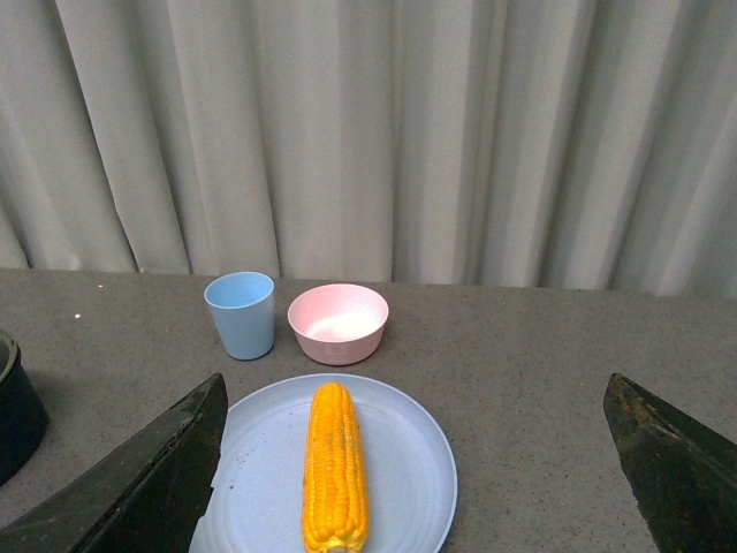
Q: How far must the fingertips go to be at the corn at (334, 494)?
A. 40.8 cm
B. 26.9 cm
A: B
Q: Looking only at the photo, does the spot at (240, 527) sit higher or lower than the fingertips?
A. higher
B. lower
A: B
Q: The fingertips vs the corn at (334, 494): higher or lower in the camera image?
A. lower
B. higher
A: B
